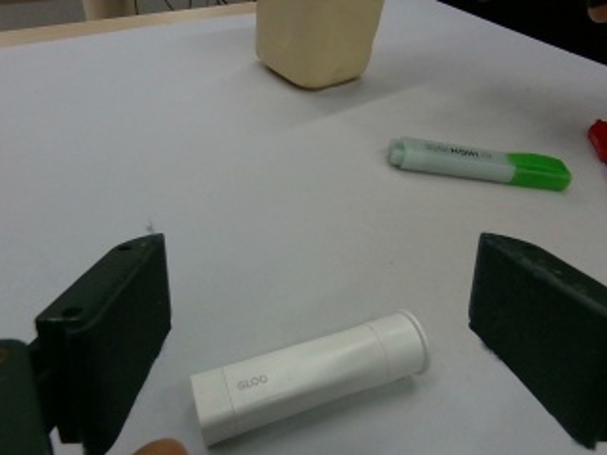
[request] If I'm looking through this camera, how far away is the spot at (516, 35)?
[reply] approximately 0.534 m
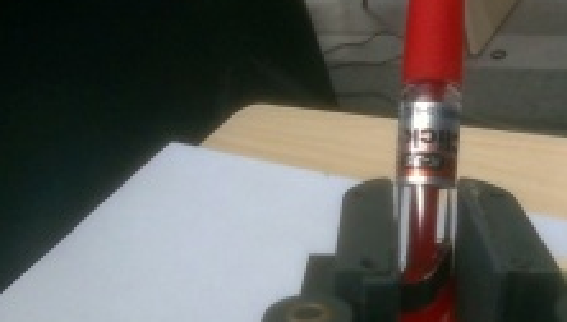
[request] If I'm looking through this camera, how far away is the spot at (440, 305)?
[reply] approximately 0.088 m
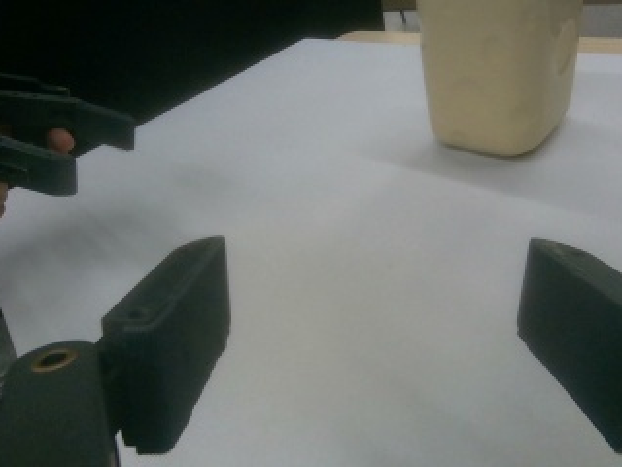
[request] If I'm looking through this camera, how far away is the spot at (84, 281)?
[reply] approximately 0.312 m
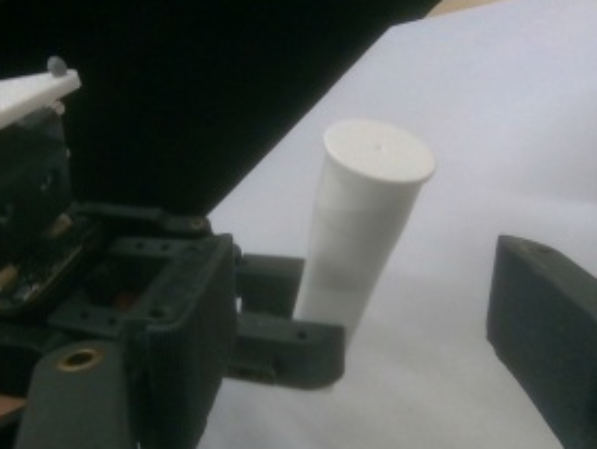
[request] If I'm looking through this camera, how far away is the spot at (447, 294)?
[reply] approximately 0.232 m
